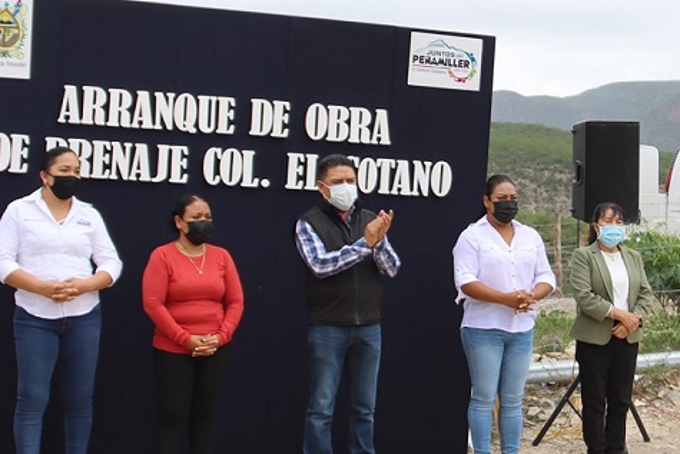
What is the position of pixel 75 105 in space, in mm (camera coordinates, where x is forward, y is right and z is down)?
(6658, -1383, -636)

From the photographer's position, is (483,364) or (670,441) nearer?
(483,364)

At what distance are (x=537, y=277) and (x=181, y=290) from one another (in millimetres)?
1911

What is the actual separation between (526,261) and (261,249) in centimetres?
144

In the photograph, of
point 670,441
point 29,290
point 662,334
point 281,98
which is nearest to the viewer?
point 29,290

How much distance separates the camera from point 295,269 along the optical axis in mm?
7077

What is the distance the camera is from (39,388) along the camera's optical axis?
6.03m

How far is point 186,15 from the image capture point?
270 inches

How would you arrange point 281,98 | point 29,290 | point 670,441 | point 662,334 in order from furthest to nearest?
point 662,334 > point 670,441 > point 281,98 > point 29,290

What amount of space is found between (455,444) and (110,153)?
2.61m

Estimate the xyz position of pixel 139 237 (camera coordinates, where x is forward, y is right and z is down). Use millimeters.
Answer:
(6800, -1066, 53)

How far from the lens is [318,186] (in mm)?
6614

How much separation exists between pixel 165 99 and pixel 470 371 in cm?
219

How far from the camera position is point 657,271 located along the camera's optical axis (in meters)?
12.8

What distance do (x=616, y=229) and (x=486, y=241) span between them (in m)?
0.90

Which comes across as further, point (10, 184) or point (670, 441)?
point (670, 441)

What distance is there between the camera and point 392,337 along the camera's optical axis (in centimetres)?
726

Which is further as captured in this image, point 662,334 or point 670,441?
point 662,334

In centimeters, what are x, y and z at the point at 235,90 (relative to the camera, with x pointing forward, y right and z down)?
(694, -57, -74)

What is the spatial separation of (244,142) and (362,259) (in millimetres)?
1063

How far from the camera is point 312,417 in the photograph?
6427 millimetres

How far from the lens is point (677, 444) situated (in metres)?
8.58

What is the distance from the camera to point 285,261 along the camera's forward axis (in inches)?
278
